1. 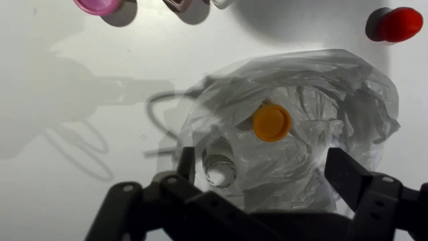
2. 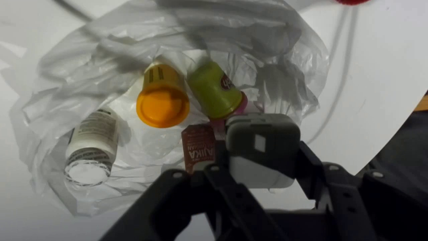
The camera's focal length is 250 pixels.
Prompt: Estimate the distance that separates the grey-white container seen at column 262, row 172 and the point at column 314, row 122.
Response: About 26.0cm.

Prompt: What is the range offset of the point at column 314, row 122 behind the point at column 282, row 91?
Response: About 9.1cm.

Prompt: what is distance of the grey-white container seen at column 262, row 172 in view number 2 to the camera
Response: About 15.2cm.

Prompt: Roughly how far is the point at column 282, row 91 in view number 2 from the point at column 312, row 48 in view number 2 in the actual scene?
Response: About 5.8cm.

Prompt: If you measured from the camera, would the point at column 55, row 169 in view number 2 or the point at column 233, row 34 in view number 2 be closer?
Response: The point at column 233, row 34 in view number 2.

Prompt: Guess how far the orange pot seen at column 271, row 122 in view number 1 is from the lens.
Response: About 32.6cm.

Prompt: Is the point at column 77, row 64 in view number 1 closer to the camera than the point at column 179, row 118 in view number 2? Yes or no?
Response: No.

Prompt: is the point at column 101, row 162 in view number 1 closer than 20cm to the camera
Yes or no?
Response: No.

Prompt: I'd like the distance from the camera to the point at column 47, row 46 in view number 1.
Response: About 32.5cm.

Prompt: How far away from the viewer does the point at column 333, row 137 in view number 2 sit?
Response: About 41.2cm.

